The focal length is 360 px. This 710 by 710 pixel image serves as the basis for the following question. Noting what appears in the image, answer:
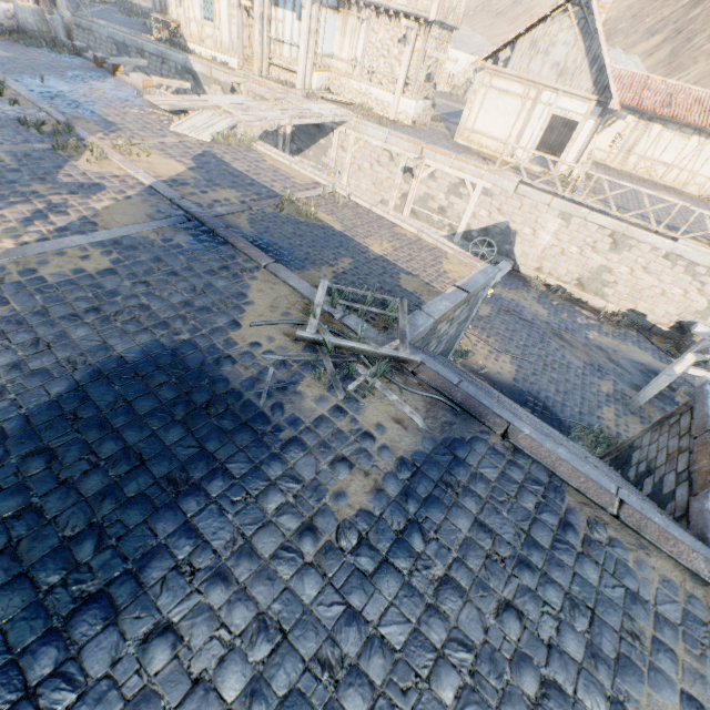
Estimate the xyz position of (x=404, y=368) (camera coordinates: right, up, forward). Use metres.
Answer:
(0.71, -0.20, 5.14)

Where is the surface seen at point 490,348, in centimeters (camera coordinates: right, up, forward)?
(441, 20, 1152)

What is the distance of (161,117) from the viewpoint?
10.8m

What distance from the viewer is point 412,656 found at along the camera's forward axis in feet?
9.18

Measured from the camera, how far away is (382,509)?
3.59 metres

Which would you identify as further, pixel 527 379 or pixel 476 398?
pixel 527 379

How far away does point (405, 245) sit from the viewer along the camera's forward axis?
812cm

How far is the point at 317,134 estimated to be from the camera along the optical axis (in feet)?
57.0

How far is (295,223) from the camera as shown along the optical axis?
7.78 m

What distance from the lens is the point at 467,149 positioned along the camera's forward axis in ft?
56.0

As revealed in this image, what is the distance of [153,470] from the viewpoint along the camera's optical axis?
3393 mm

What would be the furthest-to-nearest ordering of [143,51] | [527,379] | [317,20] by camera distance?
[143,51] → [317,20] → [527,379]

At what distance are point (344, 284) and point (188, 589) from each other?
194 inches

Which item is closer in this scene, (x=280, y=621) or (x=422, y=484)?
(x=280, y=621)

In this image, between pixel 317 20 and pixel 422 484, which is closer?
pixel 422 484

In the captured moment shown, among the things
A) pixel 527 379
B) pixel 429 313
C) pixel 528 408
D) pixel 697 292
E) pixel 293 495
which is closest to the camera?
pixel 293 495

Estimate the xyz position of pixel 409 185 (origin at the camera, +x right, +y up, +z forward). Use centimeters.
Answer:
(255, 787, 1652)

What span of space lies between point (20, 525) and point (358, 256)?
6238mm

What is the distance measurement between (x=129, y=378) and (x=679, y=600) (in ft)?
20.5

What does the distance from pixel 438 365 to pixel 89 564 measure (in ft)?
14.6

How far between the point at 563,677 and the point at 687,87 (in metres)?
31.6

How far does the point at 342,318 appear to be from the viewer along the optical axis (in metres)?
5.57

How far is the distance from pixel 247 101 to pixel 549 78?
12.4m
